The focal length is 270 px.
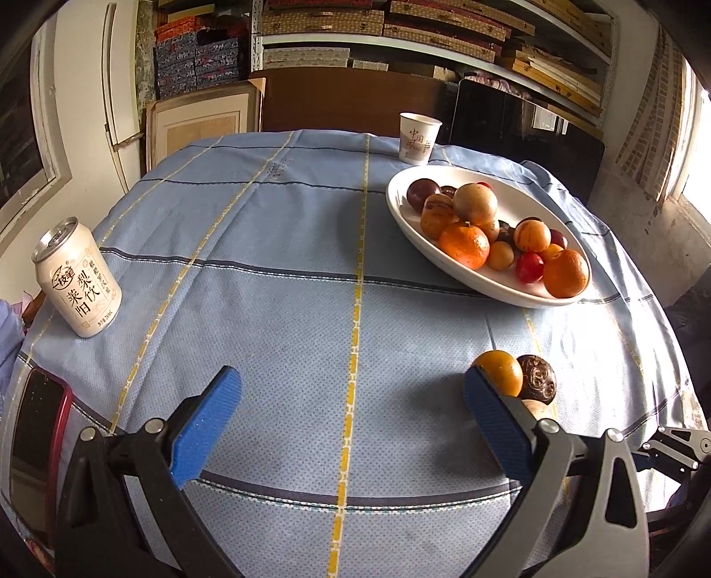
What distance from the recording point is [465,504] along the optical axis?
0.367ft

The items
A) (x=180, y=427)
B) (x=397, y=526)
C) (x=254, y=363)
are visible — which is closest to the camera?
(x=180, y=427)

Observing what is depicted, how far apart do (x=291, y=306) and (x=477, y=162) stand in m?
0.503

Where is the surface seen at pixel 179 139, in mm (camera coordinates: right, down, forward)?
(-834, -743, 973)

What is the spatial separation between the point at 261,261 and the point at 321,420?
146mm

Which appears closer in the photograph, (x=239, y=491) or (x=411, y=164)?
(x=239, y=491)

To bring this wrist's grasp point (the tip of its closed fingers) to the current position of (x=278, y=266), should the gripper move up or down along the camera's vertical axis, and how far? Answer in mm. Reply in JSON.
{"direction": "up", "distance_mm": 57}

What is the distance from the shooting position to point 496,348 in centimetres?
18.8

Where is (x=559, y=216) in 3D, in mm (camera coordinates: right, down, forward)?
(363, -133, 364)

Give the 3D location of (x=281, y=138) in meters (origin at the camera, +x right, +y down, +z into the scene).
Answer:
(-0.143, -0.311, 0.476)

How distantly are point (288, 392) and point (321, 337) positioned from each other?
0.046m

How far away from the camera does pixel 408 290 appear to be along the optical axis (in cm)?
22.1

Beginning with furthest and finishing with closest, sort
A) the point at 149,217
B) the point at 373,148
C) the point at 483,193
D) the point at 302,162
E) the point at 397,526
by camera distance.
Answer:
the point at 373,148
the point at 302,162
the point at 149,217
the point at 483,193
the point at 397,526

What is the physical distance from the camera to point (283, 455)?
129mm

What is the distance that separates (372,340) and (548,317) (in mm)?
181

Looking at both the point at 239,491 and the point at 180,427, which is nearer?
the point at 180,427

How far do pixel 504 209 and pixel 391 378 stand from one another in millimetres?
310

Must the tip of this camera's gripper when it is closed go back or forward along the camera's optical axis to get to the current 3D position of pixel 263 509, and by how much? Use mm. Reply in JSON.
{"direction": "back", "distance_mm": 25}

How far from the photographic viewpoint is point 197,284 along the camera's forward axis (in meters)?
0.207

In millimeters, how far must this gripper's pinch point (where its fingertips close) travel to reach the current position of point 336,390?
39

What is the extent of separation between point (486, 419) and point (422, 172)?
1.039 feet

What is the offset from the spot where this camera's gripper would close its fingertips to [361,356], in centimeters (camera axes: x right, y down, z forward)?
(0.7, 0.7, 4.6)

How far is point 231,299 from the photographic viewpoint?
0.199 m

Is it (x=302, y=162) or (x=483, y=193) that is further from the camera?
(x=302, y=162)

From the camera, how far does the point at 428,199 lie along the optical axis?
241 millimetres

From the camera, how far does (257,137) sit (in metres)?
0.482

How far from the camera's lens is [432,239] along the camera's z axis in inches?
9.79
